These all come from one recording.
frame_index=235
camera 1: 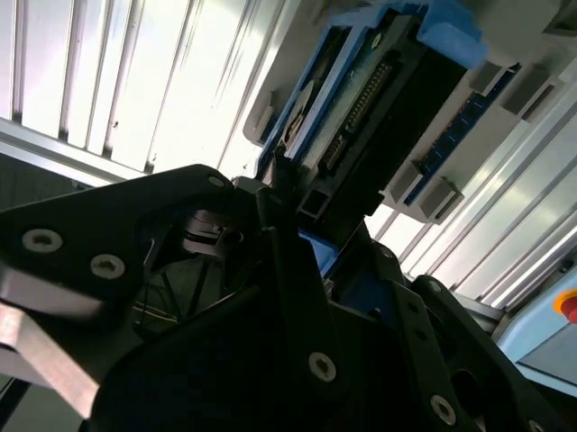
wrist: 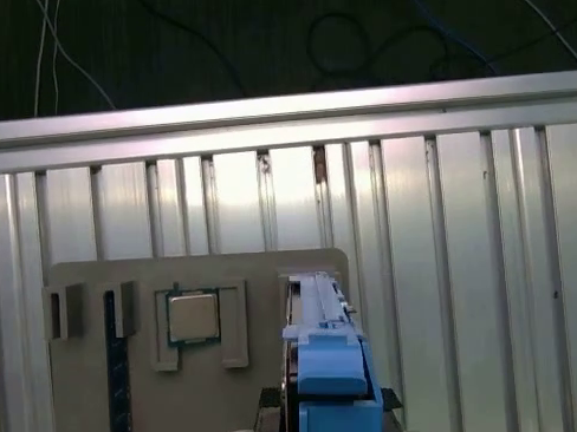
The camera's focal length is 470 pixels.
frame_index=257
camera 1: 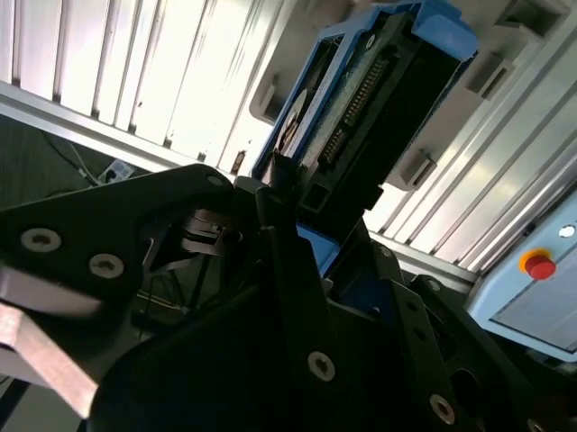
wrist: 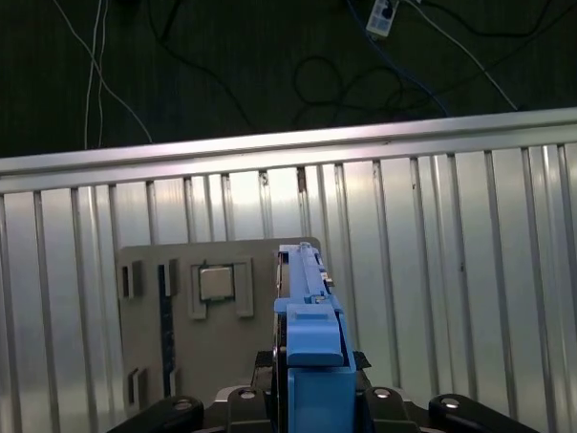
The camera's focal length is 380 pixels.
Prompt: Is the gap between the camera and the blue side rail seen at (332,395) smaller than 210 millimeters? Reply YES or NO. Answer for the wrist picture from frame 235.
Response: YES

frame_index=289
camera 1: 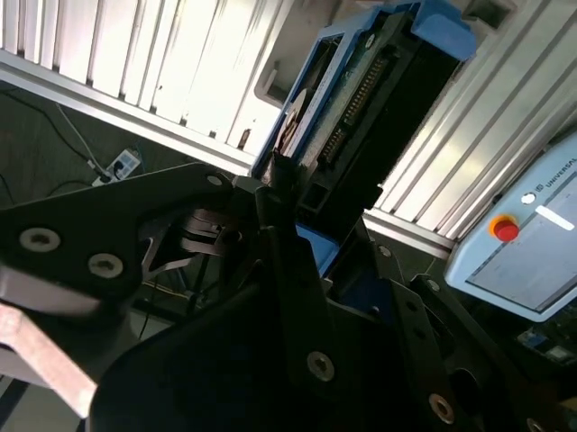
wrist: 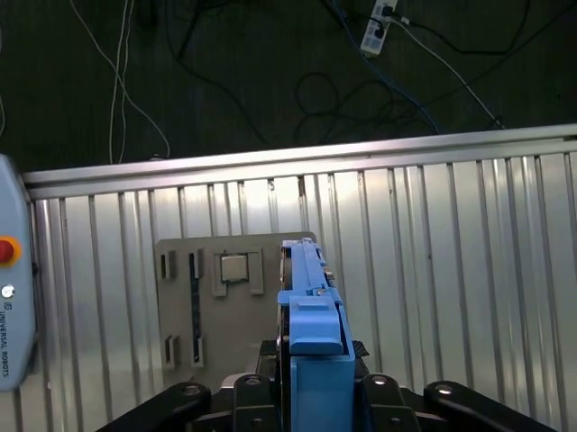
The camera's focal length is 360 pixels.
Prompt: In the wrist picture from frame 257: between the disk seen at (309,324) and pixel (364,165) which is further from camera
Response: pixel (364,165)

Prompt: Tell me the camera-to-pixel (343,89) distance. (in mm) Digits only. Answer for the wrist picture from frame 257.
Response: 1259

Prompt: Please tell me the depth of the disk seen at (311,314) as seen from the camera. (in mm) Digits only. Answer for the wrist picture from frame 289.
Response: 123

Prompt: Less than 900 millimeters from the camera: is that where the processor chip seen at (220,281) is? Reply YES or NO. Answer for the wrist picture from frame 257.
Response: YES

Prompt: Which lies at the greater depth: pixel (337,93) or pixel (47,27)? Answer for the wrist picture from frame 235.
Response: pixel (47,27)

